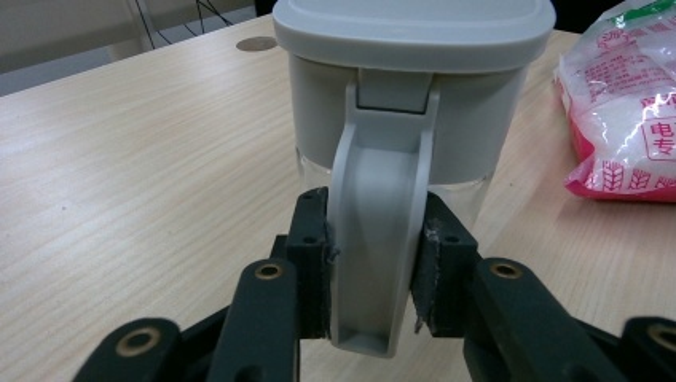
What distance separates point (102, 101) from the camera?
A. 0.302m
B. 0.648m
A. 0.302m
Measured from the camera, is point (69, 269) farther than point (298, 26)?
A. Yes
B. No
A. Yes
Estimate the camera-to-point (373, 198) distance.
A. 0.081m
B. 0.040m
A. 0.081m
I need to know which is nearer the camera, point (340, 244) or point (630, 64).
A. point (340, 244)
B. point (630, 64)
A. point (340, 244)
